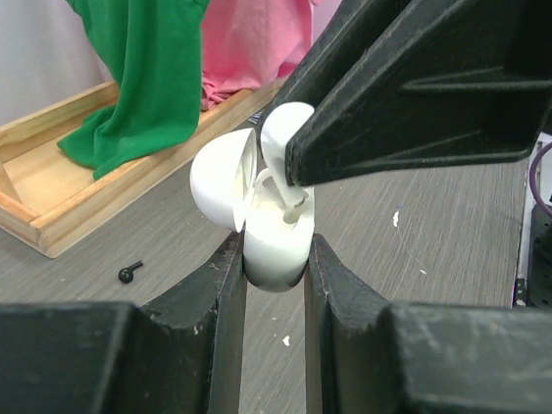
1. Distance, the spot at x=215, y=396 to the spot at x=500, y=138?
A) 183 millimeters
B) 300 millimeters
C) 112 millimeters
C) 112 millimeters
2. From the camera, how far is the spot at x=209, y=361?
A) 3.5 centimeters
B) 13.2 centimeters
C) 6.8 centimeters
C) 6.8 centimeters
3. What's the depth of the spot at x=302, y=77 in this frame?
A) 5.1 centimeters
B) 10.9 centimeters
B) 10.9 centimeters
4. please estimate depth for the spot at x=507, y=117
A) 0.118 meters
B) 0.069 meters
A) 0.118 meters
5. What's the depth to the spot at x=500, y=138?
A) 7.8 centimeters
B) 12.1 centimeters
B) 12.1 centimeters
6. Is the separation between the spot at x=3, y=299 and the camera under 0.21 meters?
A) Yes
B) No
B) No
